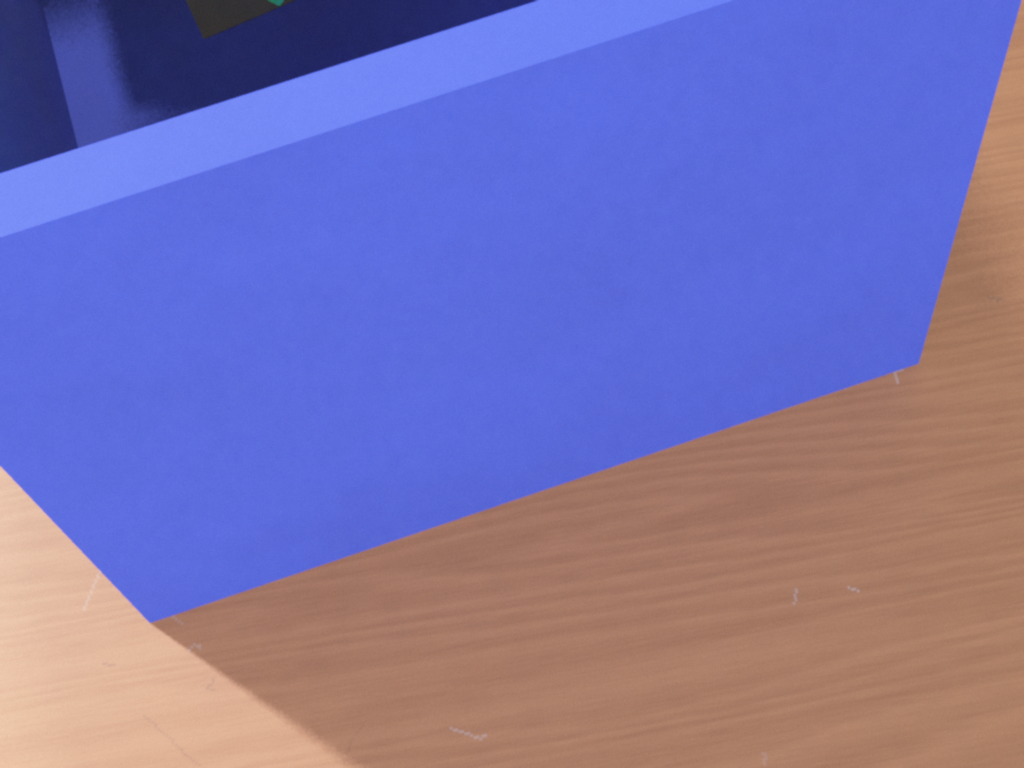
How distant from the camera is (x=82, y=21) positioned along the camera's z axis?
49.0cm

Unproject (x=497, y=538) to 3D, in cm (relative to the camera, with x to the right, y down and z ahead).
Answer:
(-0.4, 3.8, 41.4)

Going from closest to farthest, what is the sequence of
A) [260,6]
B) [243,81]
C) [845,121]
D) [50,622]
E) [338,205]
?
[338,205] < [845,121] < [260,6] < [50,622] < [243,81]

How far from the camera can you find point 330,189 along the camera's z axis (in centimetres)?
27.8

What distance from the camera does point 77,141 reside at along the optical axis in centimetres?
47.2

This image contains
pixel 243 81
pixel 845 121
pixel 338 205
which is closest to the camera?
pixel 338 205

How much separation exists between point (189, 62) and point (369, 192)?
21.8cm

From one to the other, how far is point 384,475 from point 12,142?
0.11 metres

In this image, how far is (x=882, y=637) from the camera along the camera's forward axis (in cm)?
39.4

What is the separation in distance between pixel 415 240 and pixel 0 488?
182mm

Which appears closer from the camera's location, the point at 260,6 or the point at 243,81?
the point at 260,6

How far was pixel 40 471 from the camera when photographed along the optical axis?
0.33 metres

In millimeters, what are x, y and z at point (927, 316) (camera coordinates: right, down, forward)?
(98, -16, 399)

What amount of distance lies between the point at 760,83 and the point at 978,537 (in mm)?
158

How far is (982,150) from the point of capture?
447mm

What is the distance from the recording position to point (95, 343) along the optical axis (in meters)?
0.30

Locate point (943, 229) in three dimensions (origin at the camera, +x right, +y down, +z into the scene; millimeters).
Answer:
(92, -33, 362)

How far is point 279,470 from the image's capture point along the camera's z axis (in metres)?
0.36

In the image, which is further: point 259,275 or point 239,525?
point 239,525

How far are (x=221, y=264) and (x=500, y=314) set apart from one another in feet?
0.22

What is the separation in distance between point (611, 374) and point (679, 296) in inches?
1.19

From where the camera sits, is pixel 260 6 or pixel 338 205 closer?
pixel 338 205

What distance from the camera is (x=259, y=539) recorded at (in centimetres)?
39.0
